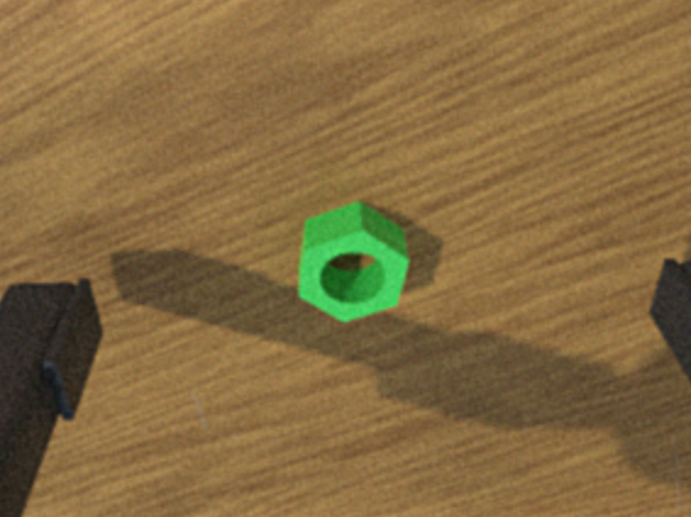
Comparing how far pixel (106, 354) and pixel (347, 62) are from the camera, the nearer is pixel (347, 62).
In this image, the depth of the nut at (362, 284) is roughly 14.2 centimetres.
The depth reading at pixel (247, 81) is 12.1 centimetres.
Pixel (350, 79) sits 12.1 centimetres from the camera.
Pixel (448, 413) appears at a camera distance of 17.4 centimetres.
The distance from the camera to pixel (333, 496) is 19.3 centimetres.
